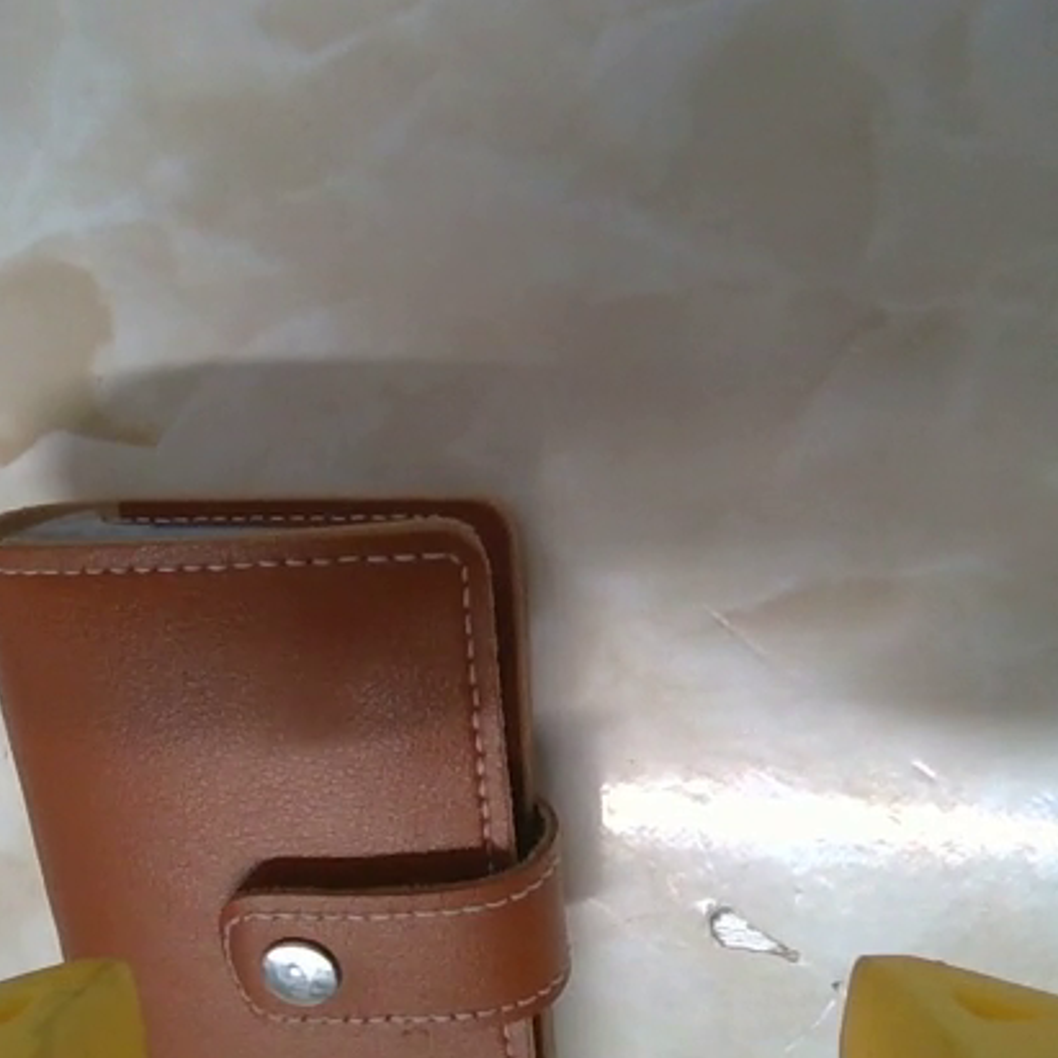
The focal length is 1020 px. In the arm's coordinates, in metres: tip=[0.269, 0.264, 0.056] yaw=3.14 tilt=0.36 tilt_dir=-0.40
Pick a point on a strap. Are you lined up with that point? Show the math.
Strap: pixel (454, 953)
Where the gripper would land: (605, 784)
Offset right in the picture: about -0.013 m
Offset up in the picture: about -0.013 m
Picture right, in the arm's axes = (cos(yaw), sin(yaw)) = (cos(3.14), sin(3.14)) = (-1.000, 0.002)
Picture up, in the arm's axes = (-sin(yaw), cos(yaw)) = (-0.002, -1.000)
Move = offset right * picture right + offset up * picture up = -0.013 * (-1.000, 0.002) + (-0.013) * (-0.002, -1.000) = (0.013, 0.013) m
Goal = tip + move = (0.269, 0.264) + (0.013, 0.013) = (0.282, 0.277) m
Length of the move = sqrt(0.013^2 + 0.013^2) = 0.018 m
Lined up (within 0.02 m)? 0.018 < 0.02, so yes
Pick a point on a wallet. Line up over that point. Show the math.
Wallet: pixel (266, 714)
Where the gripper would land: (605, 784)
Offset right in the picture: about -0.035 m
Offset up in the picture: about 0.016 m
Picture right, in the arm's axes = (cos(yaw), sin(yaw)) = (cos(3.14), sin(3.14)) = (-1.000, 0.002)
Picture up, in the arm's axes = (-sin(yaw), cos(yaw)) = (-0.002, -1.000)
Move = offset right * picture right + offset up * picture up = -0.035 * (-1.000, 0.002) + 0.016 * (-0.002, -1.000) = (0.035, -0.016) m
Goal = tip + move = (0.269, 0.264) + (0.035, -0.016) = (0.304, 0.248) m
Length of the move = sqrt(0.035^2 + (-0.016)^2) = 0.038 m
Lined up already (within 0.02 m)? 0.038 >= 0.02, so no
